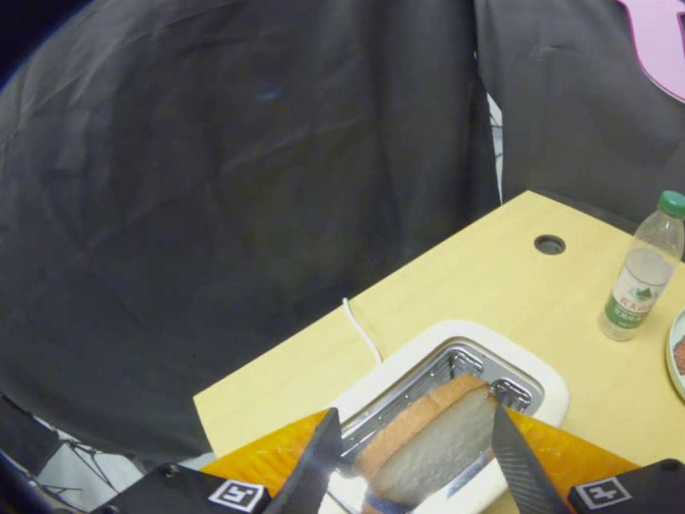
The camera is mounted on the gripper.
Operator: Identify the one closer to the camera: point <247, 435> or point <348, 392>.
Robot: point <348, 392>
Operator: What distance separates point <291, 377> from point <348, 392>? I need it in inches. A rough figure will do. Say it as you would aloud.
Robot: ten inches
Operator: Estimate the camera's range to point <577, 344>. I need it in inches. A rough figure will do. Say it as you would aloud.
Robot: twelve inches
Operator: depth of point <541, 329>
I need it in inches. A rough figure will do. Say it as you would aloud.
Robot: fourteen inches
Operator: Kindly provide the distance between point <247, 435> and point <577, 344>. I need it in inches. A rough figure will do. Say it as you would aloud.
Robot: eighteen inches
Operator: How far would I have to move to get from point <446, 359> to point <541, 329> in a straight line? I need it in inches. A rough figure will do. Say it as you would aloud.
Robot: nine inches
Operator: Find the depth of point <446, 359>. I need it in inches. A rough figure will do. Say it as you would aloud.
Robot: eight inches
